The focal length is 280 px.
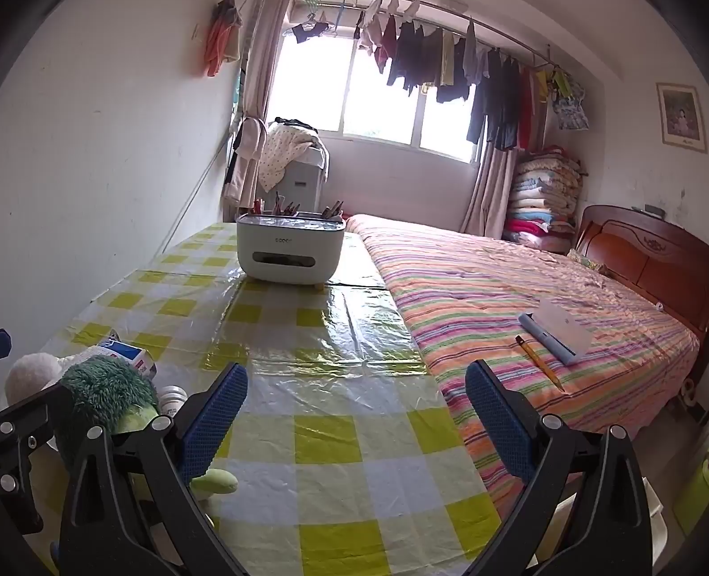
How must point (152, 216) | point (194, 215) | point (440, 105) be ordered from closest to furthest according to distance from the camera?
point (152, 216) < point (194, 215) < point (440, 105)

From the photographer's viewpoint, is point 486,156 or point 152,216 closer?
point 152,216

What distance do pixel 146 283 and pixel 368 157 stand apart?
2433 mm

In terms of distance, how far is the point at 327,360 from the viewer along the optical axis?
0.323 m

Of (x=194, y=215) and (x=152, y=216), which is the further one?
(x=194, y=215)

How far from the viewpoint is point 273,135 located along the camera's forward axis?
5.769 ft

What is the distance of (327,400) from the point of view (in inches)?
10.33

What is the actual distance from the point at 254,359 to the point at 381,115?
2.724m

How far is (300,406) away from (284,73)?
2.860 meters

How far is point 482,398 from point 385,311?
376mm

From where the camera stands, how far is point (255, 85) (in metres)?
1.252

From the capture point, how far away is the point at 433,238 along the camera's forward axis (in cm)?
114.5

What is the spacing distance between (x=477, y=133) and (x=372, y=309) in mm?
2471

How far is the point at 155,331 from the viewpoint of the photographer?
0.303m

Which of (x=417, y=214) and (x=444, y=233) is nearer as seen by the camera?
(x=444, y=233)

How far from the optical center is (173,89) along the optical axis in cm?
63.1

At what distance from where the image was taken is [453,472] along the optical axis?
18.9 centimetres

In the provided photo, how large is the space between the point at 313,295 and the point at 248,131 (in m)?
1.355

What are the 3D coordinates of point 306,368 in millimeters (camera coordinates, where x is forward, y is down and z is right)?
(303, 92, -55)

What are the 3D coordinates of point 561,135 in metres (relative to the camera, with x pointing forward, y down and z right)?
(1.990, -1.661, 2.239)

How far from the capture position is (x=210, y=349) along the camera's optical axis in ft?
0.982

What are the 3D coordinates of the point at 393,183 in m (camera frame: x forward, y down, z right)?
(2.552, -1.025, 0.383)

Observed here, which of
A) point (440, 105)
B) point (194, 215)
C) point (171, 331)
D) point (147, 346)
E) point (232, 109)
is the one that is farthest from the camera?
point (440, 105)
